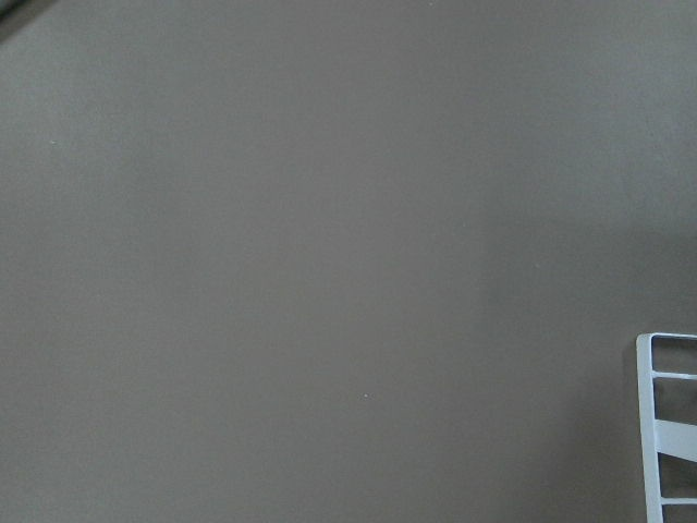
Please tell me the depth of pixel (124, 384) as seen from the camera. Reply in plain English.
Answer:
Pixel (124, 384) appears at a camera distance of 31.8 centimeters.
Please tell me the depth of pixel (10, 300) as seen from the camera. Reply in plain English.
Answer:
Pixel (10, 300) appears at a camera distance of 32.3 centimeters.
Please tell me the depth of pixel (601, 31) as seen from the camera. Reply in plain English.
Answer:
Pixel (601, 31) appears at a camera distance of 39.1 centimeters.
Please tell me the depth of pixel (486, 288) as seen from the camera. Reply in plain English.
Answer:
Pixel (486, 288) appears at a camera distance of 34.5 centimeters.
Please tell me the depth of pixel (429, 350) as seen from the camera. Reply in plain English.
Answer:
Pixel (429, 350) appears at a camera distance of 33.4 centimeters.
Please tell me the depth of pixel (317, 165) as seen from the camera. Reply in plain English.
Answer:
Pixel (317, 165) appears at a camera distance of 35.5 centimeters.
